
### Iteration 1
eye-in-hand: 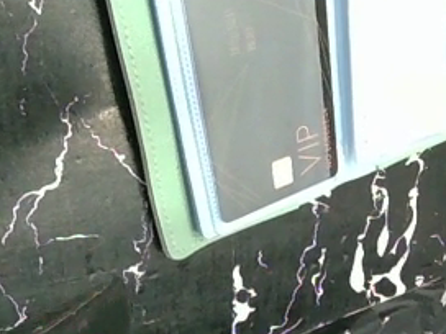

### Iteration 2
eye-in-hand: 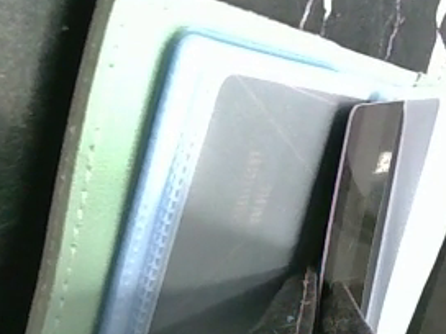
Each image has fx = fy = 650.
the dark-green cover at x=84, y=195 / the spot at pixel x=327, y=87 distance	0.055 metres.
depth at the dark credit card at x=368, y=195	0.147 metres.
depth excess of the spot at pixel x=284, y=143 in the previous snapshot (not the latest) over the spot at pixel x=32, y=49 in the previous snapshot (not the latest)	0.043 metres.
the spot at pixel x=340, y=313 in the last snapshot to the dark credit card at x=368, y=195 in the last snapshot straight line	0.038 metres.
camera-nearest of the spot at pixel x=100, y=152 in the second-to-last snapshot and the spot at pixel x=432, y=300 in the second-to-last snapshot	The spot at pixel x=100, y=152 in the second-to-last snapshot.
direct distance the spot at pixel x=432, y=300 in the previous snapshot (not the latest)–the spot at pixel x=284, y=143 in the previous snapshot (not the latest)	0.155 metres.
